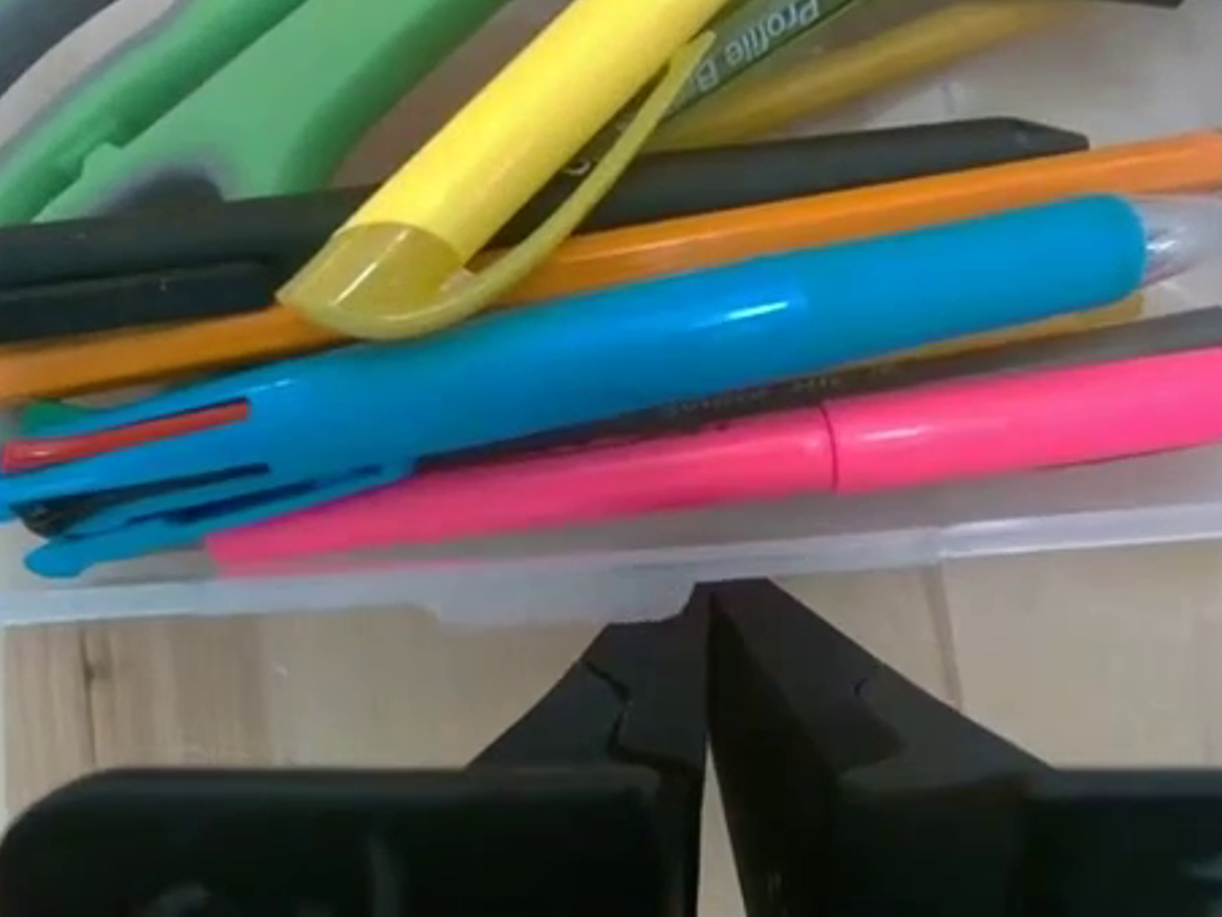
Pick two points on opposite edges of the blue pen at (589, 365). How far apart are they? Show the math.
Actual size: about 1.3 cm
Endpoints: (571, 297), (603, 418)
Size in the image = sqrt((603 - 571)^2 + (418 - 297)^2) = 125 px
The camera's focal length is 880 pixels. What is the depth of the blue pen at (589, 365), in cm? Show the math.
Depth = focal length * actual size / size in the image = 880 * 1.3 / 125 = 9.2 cm
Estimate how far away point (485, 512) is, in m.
0.099
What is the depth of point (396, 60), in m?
0.096
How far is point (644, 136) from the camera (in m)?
0.093
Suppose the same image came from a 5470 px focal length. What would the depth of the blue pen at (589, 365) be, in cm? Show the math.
Depth = focal length * actual size / size in the image = 5470 * 1.3 / 125 = 56.9 cm
